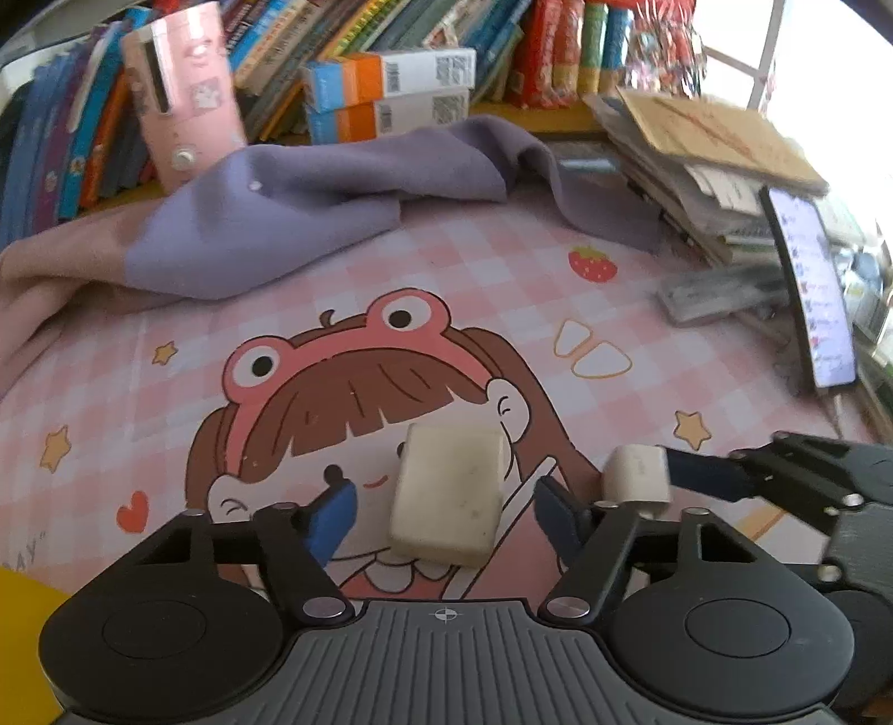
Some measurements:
**will need to grip the white block at x=447, y=502, how wide is it
Tell me briefly.**
0.041 metres wide.

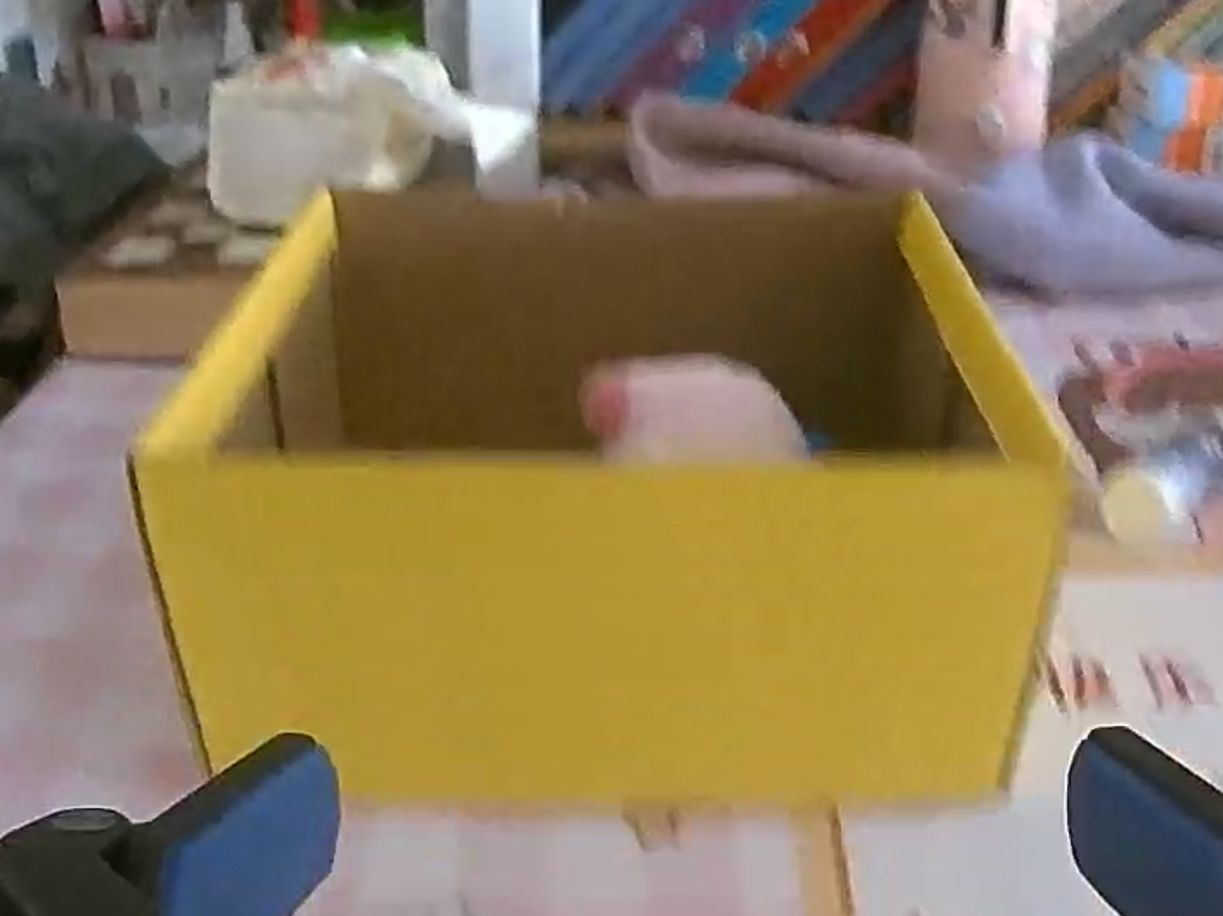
**will need to grip the box at x=394, y=543, how wide is it
Tell me briefly.**
0.234 metres wide.

